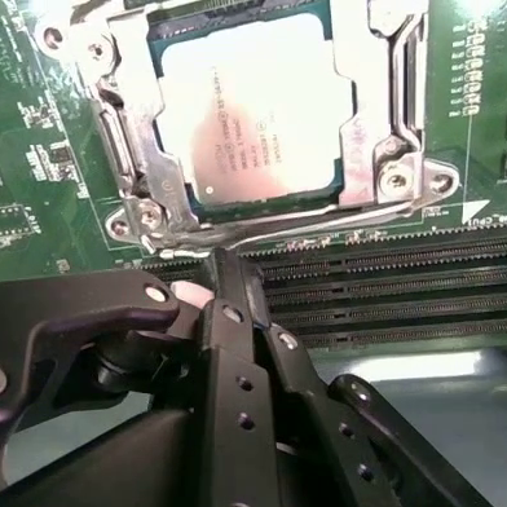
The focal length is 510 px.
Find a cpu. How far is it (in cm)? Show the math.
Position in the image: (260, 119)
Opposite edges: (162, 139), (349, 87)
Apparent span = √((349 − 162)² + (139 − 87)²) = 194 px
Physical span ≈ 4.9 cm
Depth = focal length × physical span ÷ apparent span = 510 × 4.9 ÷ 194 = 12.9 cm
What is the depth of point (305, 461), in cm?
9.2
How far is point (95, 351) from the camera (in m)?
0.106
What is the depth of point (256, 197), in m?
0.144
